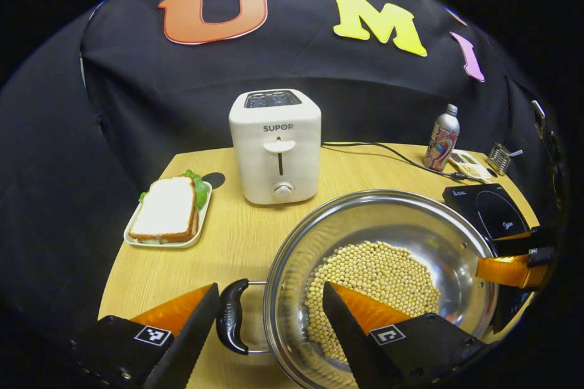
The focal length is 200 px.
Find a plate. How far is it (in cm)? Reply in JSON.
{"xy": [201, 219], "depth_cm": 27.6}
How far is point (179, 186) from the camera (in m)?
0.285
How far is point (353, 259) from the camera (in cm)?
21.4
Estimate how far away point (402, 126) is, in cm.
50.6
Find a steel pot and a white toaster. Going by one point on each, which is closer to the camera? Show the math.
Steel pot: pixel (443, 235), depth ~ 17.7 cm
White toaster: pixel (277, 144), depth ~ 22.2 cm
Comparison: 17.7 < 22.2
Closer: steel pot
